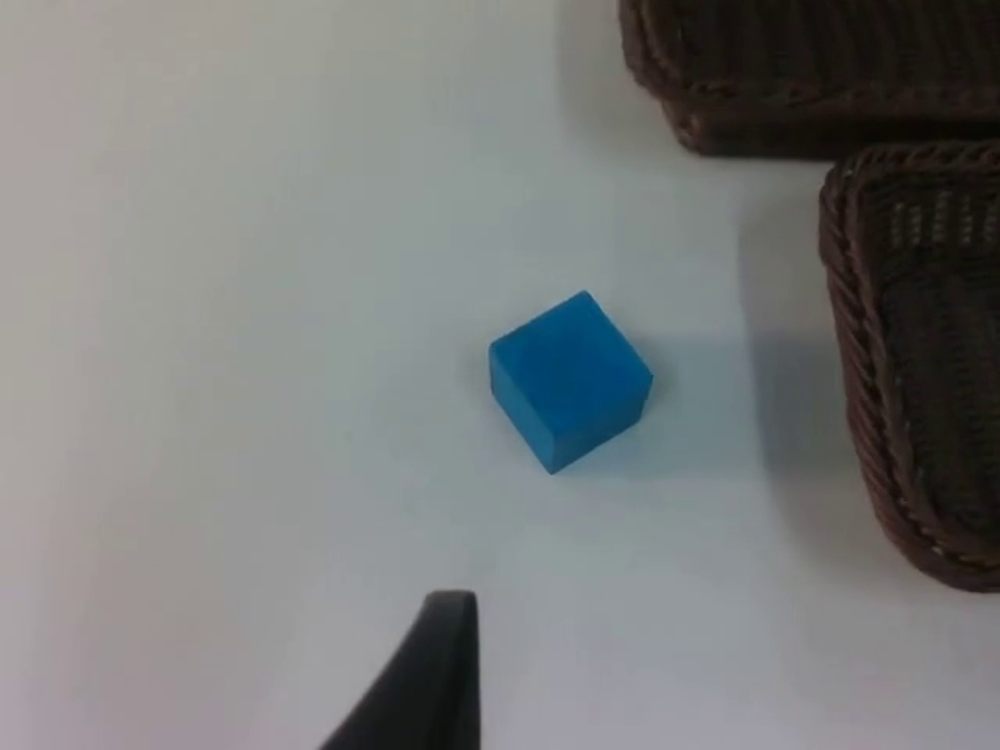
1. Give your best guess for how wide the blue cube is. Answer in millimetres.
approximately 60 mm
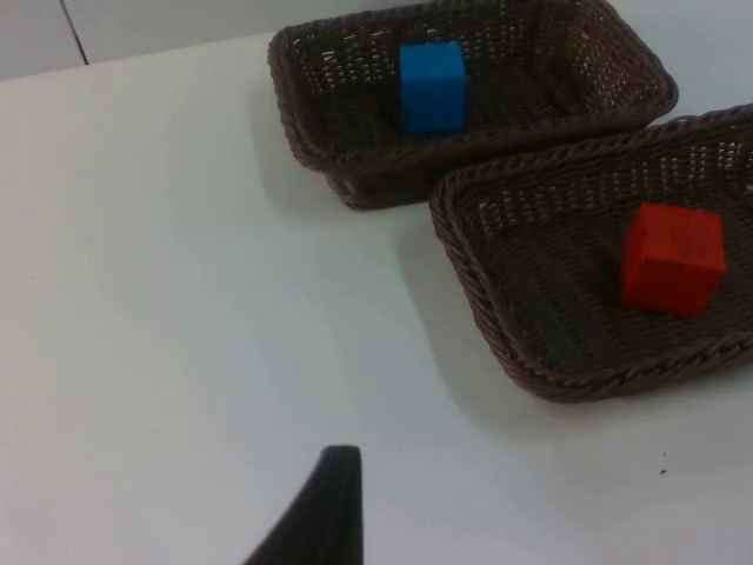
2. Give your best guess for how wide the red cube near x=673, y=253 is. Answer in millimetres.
approximately 62 mm
